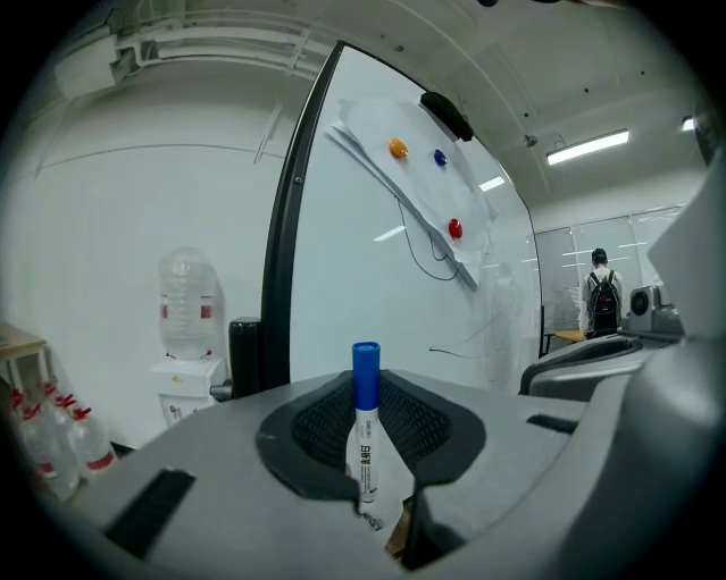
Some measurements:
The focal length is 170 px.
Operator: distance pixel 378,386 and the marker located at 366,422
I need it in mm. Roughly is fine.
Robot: Best guess: 30 millimetres.
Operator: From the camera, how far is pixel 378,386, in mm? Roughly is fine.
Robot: I'd estimate 99 millimetres.
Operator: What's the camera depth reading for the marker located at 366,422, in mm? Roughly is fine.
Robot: Around 99 millimetres.
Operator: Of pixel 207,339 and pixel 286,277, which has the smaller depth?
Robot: Pixel 286,277, I think.
